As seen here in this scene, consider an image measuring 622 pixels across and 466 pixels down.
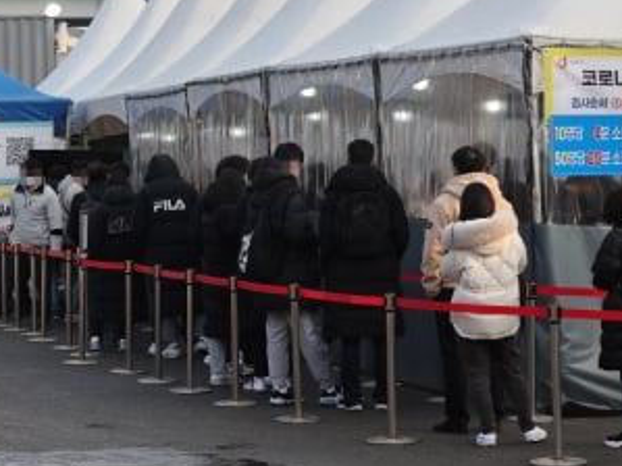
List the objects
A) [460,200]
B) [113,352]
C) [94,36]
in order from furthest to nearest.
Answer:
[94,36] → [113,352] → [460,200]

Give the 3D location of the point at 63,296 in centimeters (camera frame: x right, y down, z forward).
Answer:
(-270, 69, 2321)

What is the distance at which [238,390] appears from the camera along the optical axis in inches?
590

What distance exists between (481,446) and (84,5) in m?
63.3

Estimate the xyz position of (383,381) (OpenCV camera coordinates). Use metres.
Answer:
(0.49, 0.99, 14.22)

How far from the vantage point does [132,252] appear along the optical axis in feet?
61.2

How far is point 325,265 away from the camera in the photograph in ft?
44.8

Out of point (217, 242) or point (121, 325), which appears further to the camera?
point (121, 325)

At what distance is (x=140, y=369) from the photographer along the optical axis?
57.4 ft

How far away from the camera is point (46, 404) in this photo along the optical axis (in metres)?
14.7

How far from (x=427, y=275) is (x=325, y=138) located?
4.81m

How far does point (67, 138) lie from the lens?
26.4m

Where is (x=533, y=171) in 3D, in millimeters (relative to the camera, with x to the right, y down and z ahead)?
(1417, -391, 13542)

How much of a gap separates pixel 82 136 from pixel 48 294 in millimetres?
5629

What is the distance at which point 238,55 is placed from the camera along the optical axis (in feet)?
67.5

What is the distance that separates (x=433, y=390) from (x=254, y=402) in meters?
1.32

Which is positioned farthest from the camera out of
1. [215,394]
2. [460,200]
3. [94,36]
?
[94,36]

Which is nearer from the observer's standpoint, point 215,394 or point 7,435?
point 7,435

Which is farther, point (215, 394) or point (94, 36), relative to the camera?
point (94, 36)

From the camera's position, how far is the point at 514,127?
45.5 feet

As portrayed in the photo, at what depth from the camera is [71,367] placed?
697 inches

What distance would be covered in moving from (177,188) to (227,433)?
4.96m

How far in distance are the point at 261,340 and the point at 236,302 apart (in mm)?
968
